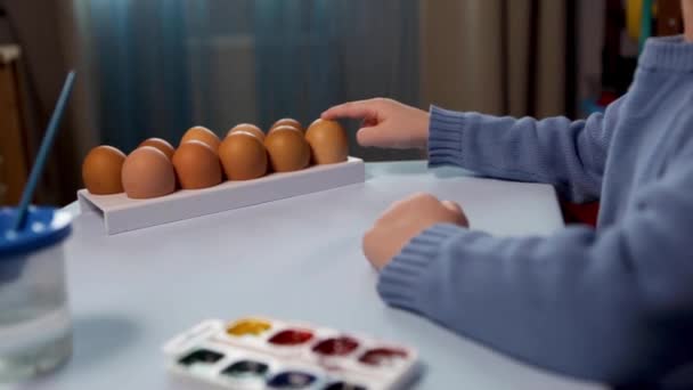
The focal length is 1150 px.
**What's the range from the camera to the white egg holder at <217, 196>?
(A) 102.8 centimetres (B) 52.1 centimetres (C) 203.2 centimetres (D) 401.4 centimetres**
A

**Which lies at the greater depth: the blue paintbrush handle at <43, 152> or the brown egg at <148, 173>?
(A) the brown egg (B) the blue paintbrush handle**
A

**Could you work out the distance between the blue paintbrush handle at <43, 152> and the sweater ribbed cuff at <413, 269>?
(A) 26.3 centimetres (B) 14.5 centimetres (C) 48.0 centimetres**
A

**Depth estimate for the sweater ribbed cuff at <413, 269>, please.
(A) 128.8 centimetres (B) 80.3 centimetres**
B

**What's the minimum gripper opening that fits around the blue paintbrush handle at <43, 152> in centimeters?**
0.6 centimetres

